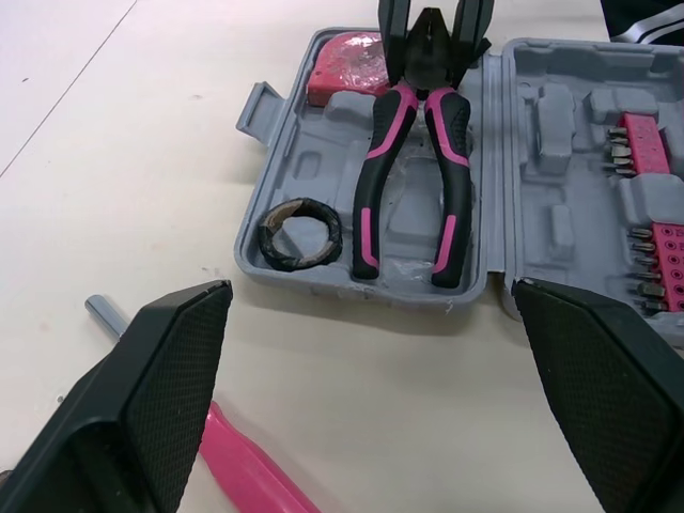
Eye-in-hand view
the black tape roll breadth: 42 millimetres
